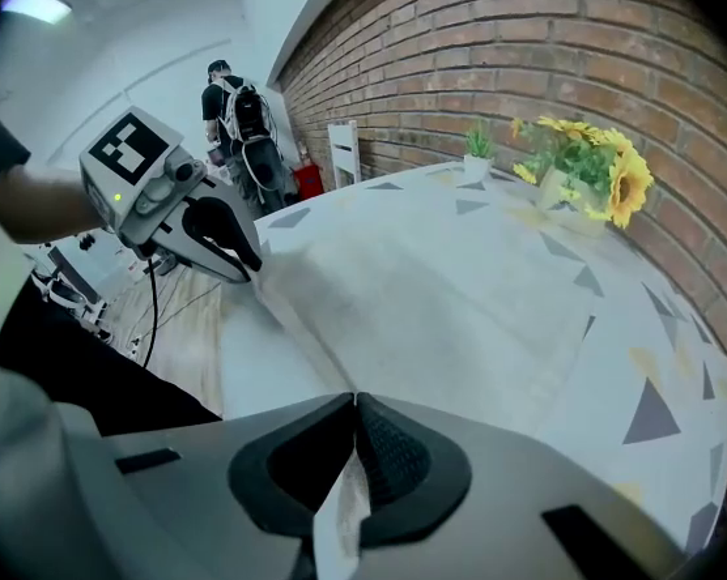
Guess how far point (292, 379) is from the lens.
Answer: 13 centimeters
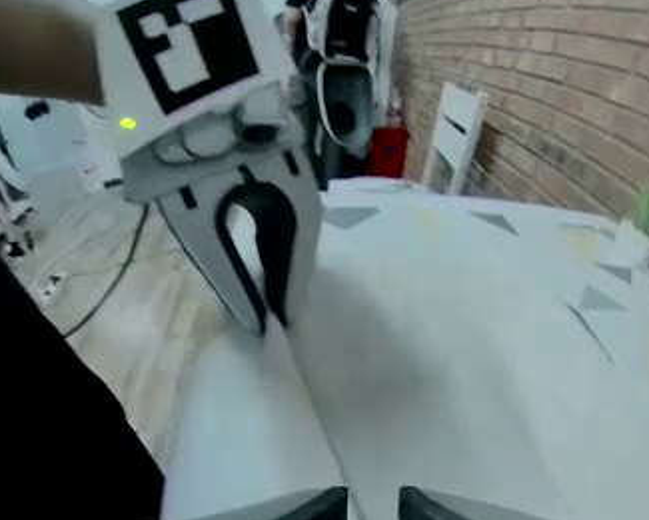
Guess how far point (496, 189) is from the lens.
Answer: 83 centimeters
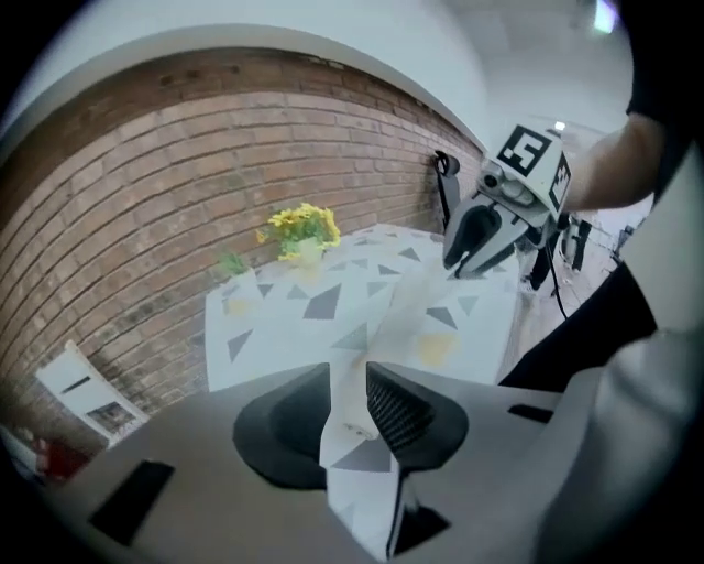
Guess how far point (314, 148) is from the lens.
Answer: 46 centimeters
